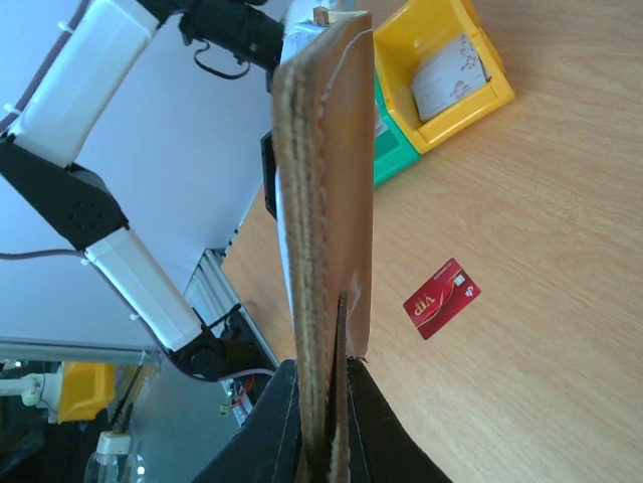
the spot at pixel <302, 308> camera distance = 6.7 cm
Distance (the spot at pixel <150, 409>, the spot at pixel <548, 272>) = 88.7 cm
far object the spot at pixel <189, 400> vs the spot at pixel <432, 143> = the spot at pixel <189, 400>
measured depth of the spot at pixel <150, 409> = 90.7 cm
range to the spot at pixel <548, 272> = 37.2 cm
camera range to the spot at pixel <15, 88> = 58.4 cm
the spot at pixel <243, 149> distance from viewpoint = 82.3 cm
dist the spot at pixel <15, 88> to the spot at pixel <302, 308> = 72.5 cm
